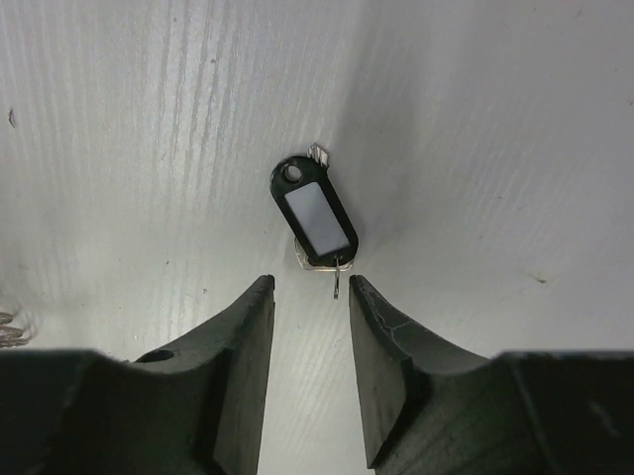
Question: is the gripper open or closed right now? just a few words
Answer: open, jaws apart

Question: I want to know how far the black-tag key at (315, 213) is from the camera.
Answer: 15.0 centimeters

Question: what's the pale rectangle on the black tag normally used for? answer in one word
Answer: labelling

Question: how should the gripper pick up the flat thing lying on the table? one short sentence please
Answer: close the jaws gently across its narrow sides and lift it straight up.

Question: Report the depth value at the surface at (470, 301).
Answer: 16.9 centimeters

